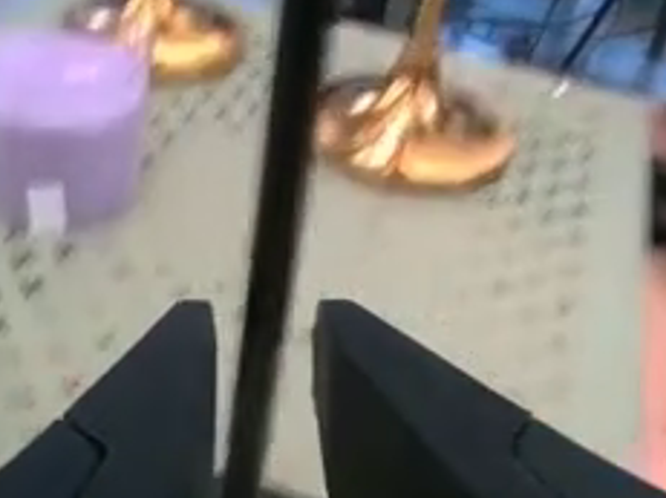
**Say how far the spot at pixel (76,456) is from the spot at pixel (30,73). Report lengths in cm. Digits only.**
18.8

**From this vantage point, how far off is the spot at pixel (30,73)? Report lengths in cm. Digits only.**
23.4

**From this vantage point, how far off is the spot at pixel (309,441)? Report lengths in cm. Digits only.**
20.5

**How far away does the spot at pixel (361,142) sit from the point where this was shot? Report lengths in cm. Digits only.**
28.8

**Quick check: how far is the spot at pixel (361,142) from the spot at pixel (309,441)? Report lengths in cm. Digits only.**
11.2

